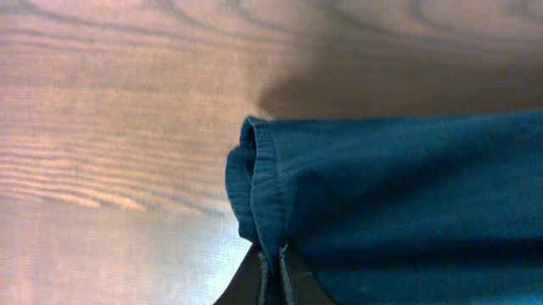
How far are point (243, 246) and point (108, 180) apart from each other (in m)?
0.185

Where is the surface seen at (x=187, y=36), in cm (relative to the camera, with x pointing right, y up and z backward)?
(-10.3, 13.9, -32.7)

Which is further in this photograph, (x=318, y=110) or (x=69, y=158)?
(x=69, y=158)

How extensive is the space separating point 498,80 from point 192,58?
0.342 meters

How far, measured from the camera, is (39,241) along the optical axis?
1.133 feet

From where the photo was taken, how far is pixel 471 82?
295mm

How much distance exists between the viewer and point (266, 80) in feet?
1.042

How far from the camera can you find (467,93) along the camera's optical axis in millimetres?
296

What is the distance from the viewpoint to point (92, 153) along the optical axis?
33.9 cm

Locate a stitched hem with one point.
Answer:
[255,181]

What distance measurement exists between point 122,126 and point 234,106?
0.142m

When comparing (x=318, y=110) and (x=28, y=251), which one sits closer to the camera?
(x=318, y=110)

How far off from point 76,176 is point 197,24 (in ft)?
0.786

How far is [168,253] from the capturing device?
0.329m

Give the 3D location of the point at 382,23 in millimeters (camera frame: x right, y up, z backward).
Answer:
(121, 145, -305)

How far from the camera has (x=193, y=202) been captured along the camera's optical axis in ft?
1.069

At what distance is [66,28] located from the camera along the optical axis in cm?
34.2
